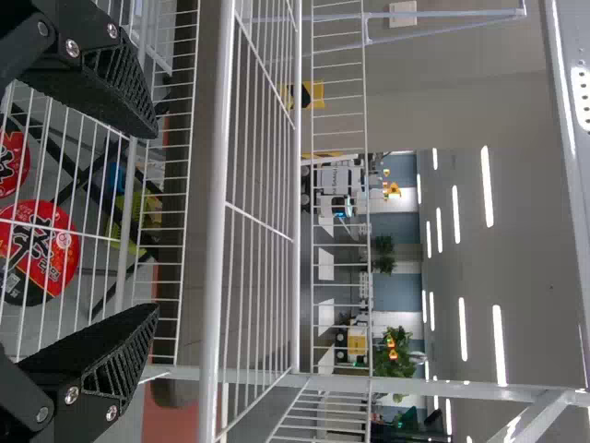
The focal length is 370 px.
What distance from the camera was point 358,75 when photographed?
1.628 metres

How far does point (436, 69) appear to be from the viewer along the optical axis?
153.9cm

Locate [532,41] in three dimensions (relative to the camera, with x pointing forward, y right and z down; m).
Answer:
(1.457, 0.944, -0.724)

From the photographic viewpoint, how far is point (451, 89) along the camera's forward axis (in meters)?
1.569

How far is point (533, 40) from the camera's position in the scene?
1457mm

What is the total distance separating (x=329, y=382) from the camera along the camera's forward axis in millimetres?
468

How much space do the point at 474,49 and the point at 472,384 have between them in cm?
150.8

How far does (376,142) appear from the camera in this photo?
7.078ft

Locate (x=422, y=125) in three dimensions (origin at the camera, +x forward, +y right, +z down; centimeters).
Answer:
(192.6, 65.6, -50.2)

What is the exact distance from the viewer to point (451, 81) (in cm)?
152.6

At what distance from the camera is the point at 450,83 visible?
153.1 cm

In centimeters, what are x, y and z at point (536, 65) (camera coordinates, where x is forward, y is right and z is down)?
(144.1, 94.9, -61.6)

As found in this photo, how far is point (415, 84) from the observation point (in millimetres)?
1560
